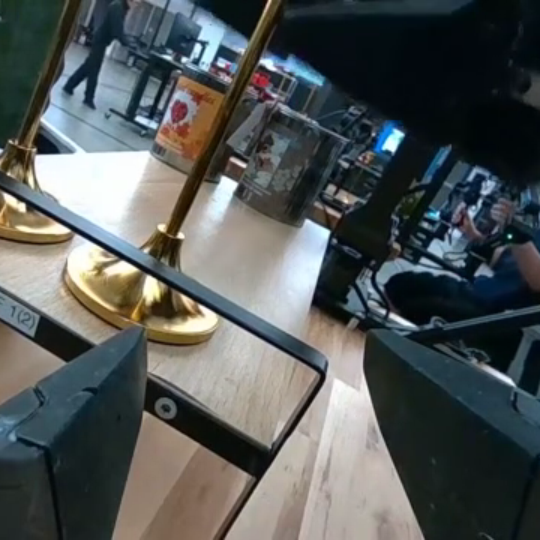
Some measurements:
Looking at a transparency of this image from its reverse side, is the candle stick holders at [134, 290] to the right or left?
Options: left | right
right
If the candle stick holders at [134, 290] were dragged vertically to the bottom of the photo, would the bottom-right quarter contain it?
Options: no | yes
no
